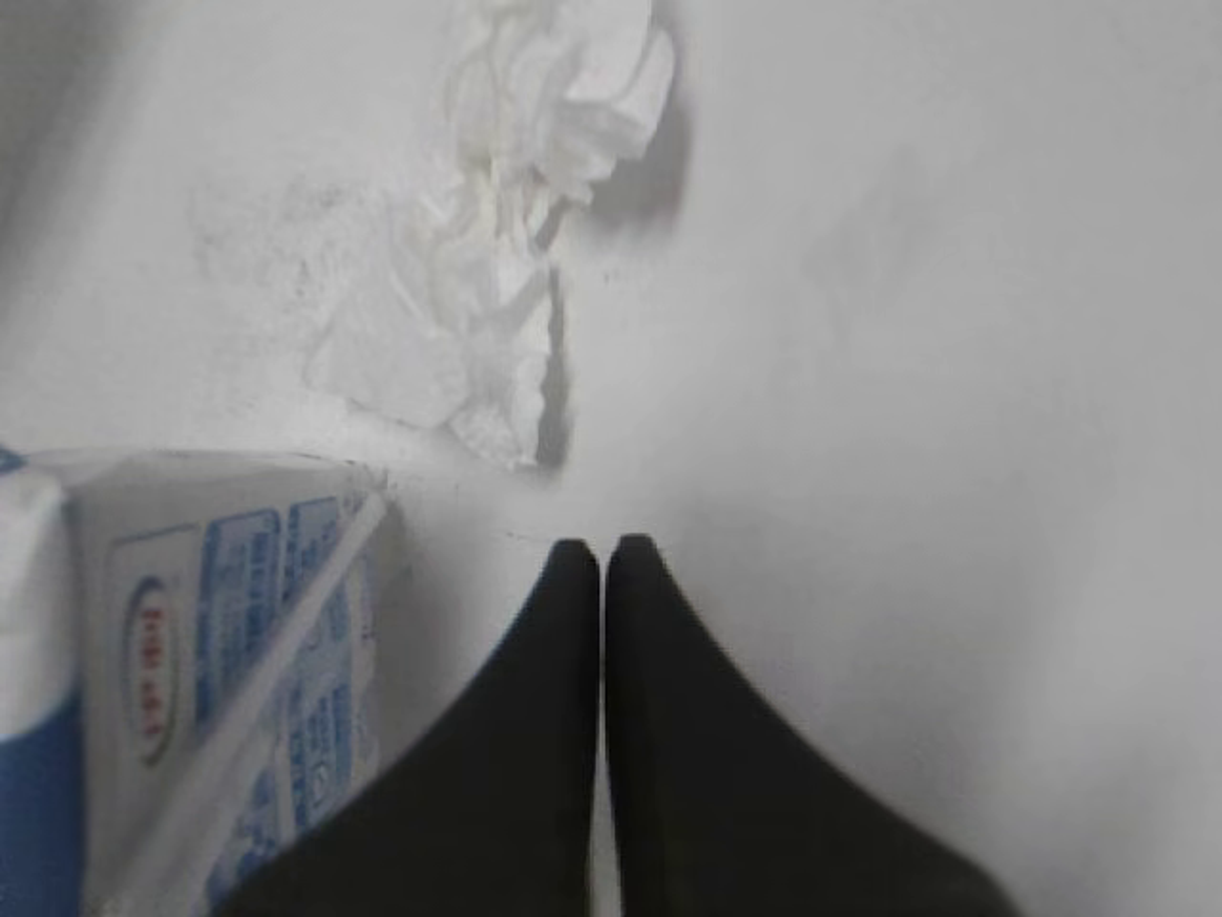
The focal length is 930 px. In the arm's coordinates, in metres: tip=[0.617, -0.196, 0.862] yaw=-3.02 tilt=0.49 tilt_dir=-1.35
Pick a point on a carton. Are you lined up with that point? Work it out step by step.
Carton: at (210, 652)
Spot straight below the gripper: (617, 570)
Gap right in the image ~ -0.045 m
Gap up in the image ~ -0.002 m
Image right, in the arm's axes = (cos(yaw), sin(yaw)) = (cos(-3.02), sin(-3.02)) = (-0.993, -0.121)
Image up, in the arm's axes = (-sin(yaw), cos(yaw)) = (0.121, -0.993)
Move = gap right * image right + gap up * image up = -0.045 * (-0.993, -0.121) + (-0.002) * (0.121, -0.993) = (0.044, 0.007) m
Goal = tip + move = (0.617, -0.196) + (0.044, 0.007) = (0.661, -0.189) m
Length of the move = sqrt(0.044**2 + 0.007**2) = 0.045 m
Lined up (within 0.02 m)? 0.045 >= 0.02, so no
